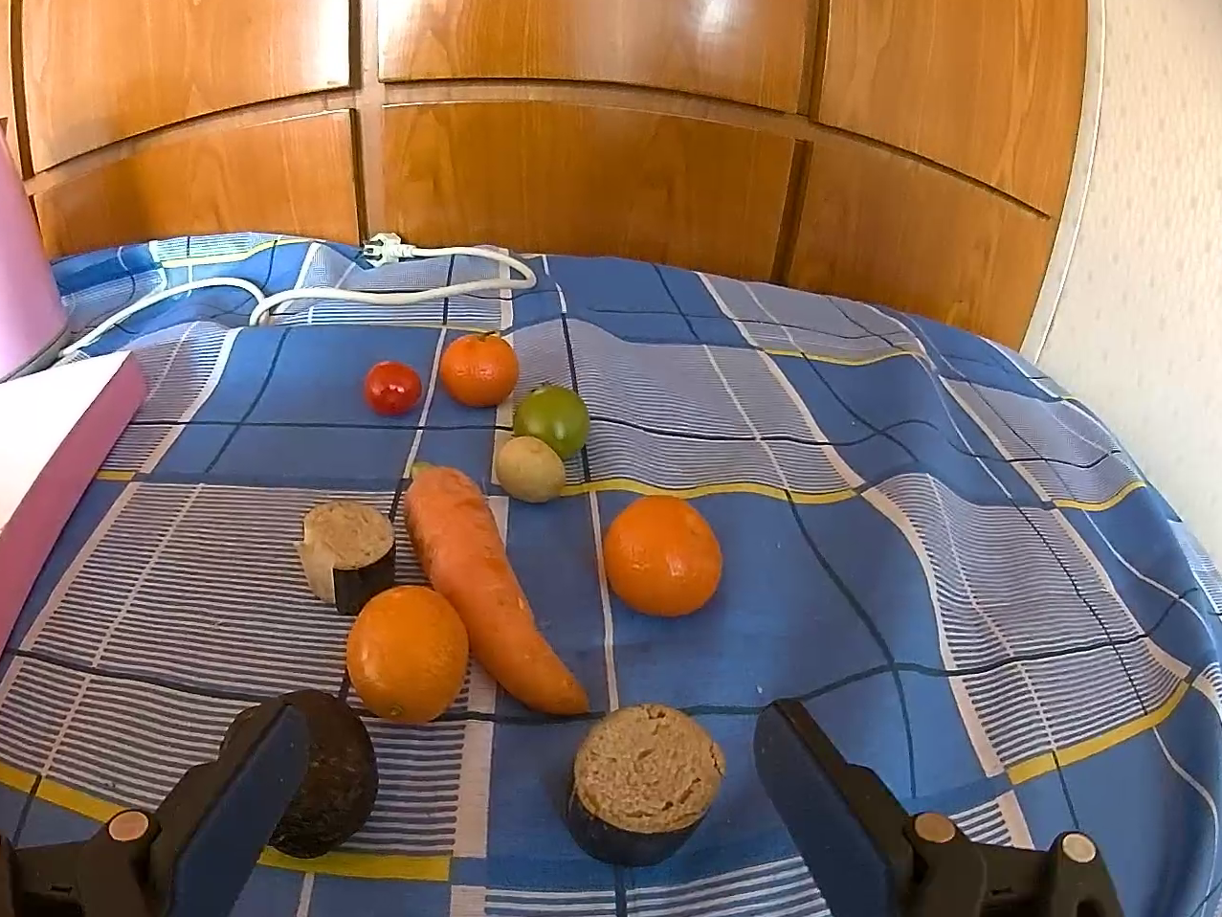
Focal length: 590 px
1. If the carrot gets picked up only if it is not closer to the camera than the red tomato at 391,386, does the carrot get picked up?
no
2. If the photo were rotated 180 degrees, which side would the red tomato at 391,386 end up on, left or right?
right
